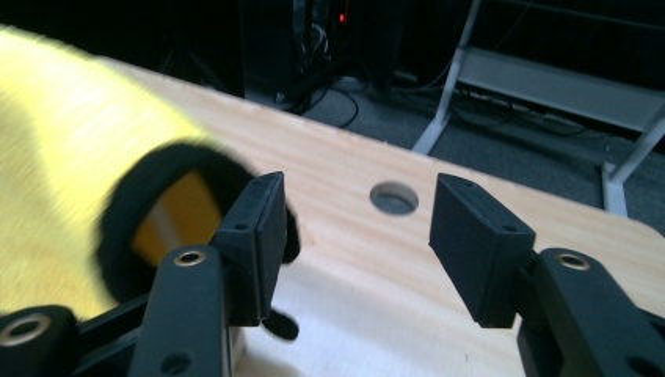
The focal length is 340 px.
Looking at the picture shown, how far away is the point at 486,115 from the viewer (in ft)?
5.691

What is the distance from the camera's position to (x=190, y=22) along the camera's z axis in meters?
1.321

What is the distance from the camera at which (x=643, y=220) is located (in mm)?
1247

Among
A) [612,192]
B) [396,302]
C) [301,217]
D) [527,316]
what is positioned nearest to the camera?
[527,316]

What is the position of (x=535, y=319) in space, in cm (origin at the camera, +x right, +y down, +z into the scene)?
(4.1, 2.6, 6.7)

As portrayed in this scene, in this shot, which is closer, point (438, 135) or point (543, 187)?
point (543, 187)

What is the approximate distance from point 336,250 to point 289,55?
1328 mm

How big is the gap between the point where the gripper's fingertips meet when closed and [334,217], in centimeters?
21.0

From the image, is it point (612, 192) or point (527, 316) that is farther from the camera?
point (612, 192)

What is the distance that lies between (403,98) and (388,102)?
0.108 metres

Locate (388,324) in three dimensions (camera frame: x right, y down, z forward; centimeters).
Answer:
(4.1, 9.9, 24.6)

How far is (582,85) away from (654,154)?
26.67 inches

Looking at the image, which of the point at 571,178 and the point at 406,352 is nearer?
the point at 406,352

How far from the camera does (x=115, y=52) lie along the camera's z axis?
1.149m

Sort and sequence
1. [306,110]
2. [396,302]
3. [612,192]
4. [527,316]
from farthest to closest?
[306,110] → [612,192] → [396,302] → [527,316]

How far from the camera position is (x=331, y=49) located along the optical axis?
1.767m

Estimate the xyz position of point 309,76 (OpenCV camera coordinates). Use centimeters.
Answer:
(-11.0, -55.4, 168.9)

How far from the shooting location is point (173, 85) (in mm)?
498

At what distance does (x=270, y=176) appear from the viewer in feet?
0.332

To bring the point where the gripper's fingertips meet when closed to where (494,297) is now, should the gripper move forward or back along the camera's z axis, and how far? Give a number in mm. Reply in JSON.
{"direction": "back", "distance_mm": 36}

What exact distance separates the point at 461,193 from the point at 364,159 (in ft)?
0.986

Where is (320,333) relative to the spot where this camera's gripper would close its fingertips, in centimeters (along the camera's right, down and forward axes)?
(-1.7, 9.6, 12.7)

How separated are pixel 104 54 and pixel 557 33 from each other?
1.785 meters

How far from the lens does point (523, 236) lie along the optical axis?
2.78 inches

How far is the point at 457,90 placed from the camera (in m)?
1.817

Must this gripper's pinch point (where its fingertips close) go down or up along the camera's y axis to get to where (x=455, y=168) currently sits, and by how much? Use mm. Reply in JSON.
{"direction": "up", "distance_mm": 28}

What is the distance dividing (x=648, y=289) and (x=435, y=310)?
0.598 ft
